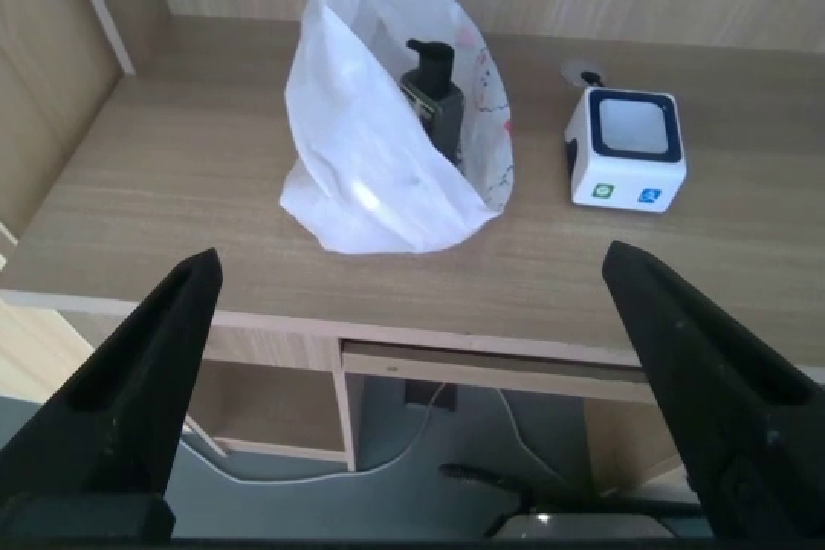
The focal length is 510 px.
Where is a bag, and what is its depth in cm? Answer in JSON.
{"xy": [379, 196], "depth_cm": 43.2}
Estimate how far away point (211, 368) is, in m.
0.94
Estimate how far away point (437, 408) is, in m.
1.10
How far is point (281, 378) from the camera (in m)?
1.02
